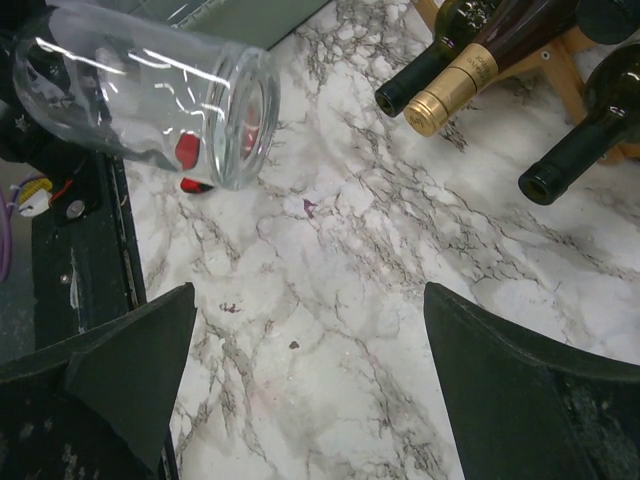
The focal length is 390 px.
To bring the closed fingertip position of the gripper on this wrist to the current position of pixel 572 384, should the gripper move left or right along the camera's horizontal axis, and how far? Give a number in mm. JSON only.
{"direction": "right", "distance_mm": 44}

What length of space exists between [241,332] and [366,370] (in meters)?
0.129

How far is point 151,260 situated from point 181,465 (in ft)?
0.735

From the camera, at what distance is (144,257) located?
1.526 ft

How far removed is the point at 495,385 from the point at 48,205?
2.096 ft

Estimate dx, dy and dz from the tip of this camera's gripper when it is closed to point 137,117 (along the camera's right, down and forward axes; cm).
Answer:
(-10.4, -9.4, 8.1)

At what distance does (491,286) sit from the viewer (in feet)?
1.104

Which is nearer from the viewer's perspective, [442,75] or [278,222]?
[442,75]

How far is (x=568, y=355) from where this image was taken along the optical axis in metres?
0.078

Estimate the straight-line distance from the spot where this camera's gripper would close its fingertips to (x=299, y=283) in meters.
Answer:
0.243

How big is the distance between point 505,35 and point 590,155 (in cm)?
10.2

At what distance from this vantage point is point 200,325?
0.403m

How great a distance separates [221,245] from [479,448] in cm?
37.8

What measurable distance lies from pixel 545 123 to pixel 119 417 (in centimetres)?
43.2

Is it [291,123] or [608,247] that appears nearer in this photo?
[608,247]

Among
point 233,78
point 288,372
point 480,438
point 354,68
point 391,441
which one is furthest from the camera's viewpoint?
point 354,68

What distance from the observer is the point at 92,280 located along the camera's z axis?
1.551ft

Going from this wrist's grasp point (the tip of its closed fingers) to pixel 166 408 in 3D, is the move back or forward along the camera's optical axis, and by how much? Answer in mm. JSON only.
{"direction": "back", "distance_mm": 28}

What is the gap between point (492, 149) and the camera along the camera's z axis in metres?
0.393

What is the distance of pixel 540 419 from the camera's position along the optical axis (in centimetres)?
6.8

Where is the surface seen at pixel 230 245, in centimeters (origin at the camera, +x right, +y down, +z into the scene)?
(-10.3, 0.3, 43.5)

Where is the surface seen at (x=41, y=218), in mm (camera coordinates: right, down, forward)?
(-397, -34, 546)

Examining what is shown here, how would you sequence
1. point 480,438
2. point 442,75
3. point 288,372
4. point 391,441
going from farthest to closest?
point 288,372 → point 391,441 → point 442,75 → point 480,438

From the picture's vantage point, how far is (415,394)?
0.317 m

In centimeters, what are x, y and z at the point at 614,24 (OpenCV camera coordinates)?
(13.4, -10.0, 17.8)

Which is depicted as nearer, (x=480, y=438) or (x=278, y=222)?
(x=480, y=438)

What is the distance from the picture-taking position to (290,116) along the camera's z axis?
0.495m
